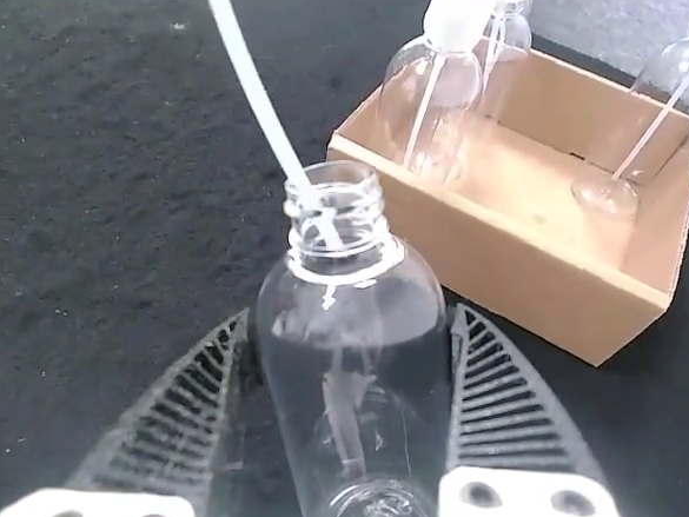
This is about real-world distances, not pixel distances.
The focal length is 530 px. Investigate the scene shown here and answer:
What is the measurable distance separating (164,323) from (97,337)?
2.7cm

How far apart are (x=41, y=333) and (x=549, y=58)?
298mm

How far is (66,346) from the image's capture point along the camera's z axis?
21.7 cm

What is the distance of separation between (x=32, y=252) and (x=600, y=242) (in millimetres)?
282

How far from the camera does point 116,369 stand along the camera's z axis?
0.701 ft

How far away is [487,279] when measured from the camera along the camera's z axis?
0.252 m

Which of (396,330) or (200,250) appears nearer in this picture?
(396,330)

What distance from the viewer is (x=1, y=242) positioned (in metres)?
0.242

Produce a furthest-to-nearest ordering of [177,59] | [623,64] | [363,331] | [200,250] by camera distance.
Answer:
1. [623,64]
2. [177,59]
3. [200,250]
4. [363,331]

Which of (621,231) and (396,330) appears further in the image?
(621,231)

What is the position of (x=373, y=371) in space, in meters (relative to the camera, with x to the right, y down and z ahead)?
(0.006, 0.024, 0.116)

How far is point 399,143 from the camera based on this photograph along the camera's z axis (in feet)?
0.833

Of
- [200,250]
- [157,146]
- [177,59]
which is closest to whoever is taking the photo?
[200,250]

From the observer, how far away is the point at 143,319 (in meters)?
0.228

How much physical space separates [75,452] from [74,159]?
6.14 inches

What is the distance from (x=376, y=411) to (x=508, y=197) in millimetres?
218

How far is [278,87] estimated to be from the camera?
34.1 cm

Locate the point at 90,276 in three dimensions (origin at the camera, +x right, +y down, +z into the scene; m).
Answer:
(-0.114, 0.008, 0.238)

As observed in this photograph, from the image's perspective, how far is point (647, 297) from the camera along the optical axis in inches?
8.41

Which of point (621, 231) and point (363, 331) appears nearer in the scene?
point (363, 331)

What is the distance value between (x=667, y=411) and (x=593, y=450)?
0.141ft

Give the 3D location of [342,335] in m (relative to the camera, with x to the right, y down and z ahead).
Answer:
(-0.001, 0.016, 0.115)

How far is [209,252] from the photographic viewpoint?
0.834 feet
